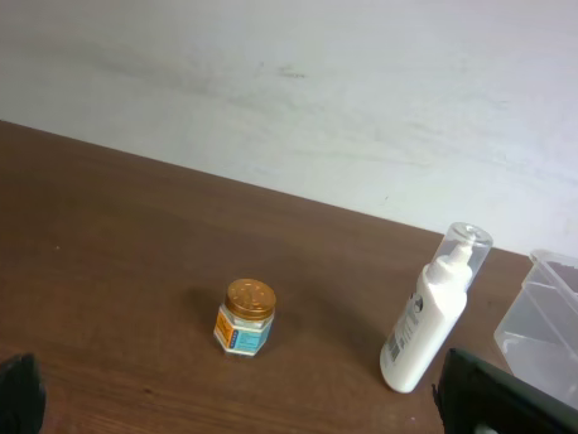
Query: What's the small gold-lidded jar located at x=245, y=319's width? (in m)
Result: 0.039m
